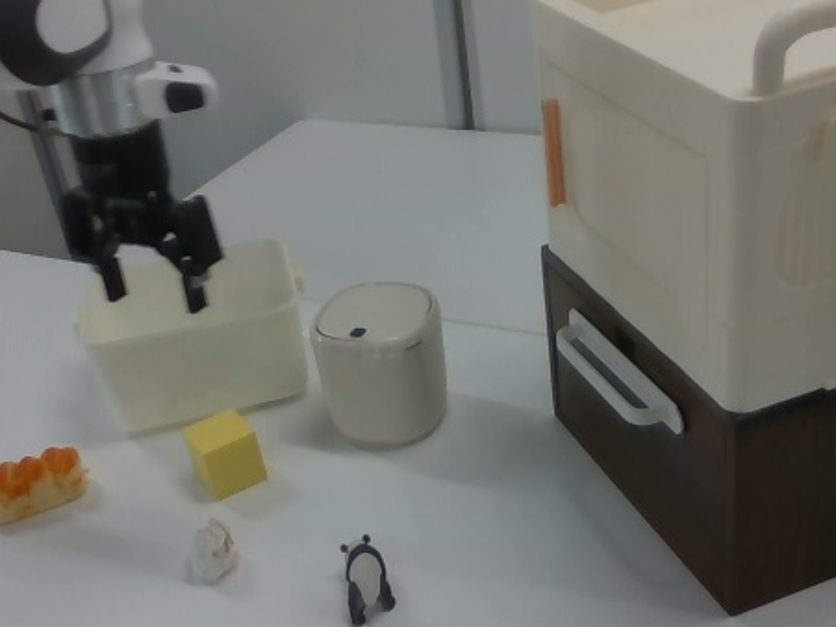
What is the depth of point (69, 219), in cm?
99.7
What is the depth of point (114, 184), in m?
0.922
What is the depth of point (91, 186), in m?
0.930
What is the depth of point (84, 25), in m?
0.813
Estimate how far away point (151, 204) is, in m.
0.946
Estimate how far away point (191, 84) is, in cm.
91.1
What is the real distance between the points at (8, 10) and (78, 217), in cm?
25.4
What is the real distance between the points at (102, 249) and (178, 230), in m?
0.072
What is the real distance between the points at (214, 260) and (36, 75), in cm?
22.1
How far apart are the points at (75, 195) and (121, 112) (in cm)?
12.8
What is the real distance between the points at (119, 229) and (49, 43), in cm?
21.5
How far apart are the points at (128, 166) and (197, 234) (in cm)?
7.7
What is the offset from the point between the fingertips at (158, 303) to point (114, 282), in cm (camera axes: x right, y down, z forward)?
-4.2, -1.9, 0.8
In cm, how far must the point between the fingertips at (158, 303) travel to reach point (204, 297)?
5.5
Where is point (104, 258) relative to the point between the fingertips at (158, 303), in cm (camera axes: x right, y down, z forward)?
-4.7, -4.0, -0.5
